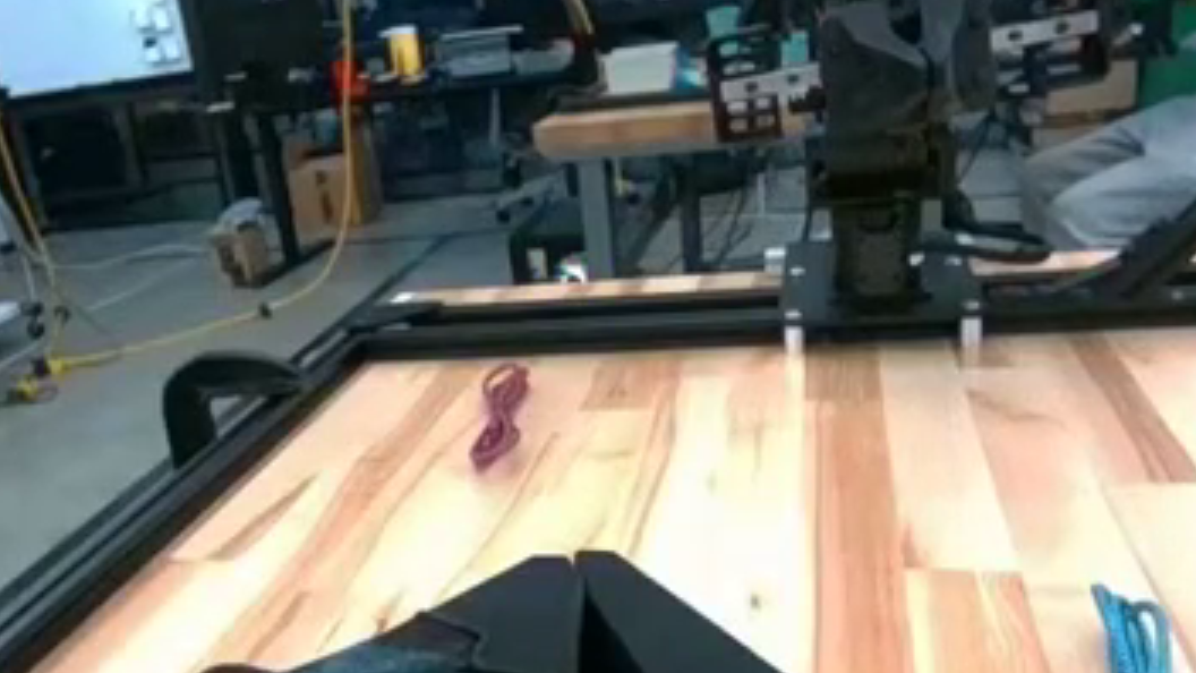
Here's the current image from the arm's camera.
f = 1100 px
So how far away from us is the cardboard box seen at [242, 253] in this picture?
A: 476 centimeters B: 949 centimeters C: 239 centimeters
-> A
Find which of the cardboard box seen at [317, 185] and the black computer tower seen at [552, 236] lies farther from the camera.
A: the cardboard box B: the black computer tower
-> A
